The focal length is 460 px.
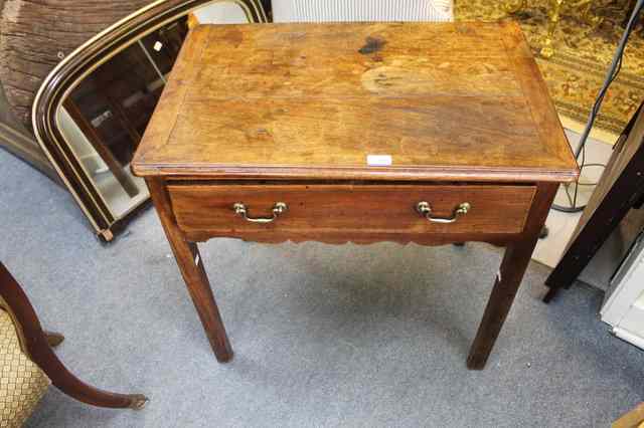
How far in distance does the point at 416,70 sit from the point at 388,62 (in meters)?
0.06

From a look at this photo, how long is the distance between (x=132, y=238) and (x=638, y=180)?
5.07 ft

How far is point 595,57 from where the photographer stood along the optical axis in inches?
88.7

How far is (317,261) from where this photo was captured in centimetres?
156

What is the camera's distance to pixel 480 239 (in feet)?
2.96

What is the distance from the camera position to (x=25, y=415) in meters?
0.91

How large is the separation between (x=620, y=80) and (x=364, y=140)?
1.85m

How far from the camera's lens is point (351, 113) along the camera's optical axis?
0.90m

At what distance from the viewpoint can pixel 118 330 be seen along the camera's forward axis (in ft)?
4.68

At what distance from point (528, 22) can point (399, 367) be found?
210cm

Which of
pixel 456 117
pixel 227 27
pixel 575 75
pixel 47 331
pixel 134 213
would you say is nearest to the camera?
pixel 456 117

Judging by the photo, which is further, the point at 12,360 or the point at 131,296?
the point at 131,296

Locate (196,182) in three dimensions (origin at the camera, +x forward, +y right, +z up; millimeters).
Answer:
(841, -227, 57)

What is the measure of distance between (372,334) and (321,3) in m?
1.08

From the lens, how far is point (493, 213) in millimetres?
843

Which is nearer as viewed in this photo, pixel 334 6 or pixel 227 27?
pixel 227 27

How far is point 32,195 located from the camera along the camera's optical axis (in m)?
1.89

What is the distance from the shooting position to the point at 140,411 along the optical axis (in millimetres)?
1253

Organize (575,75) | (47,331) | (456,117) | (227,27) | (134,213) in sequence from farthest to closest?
(575,75) → (134,213) → (47,331) → (227,27) → (456,117)

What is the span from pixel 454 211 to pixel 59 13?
122 cm

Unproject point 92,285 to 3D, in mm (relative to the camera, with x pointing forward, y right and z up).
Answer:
(1551, -767, -240)

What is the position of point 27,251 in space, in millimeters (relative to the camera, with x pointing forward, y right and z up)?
(1679, -1063, -136)

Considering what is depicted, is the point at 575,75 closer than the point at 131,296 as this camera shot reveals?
No
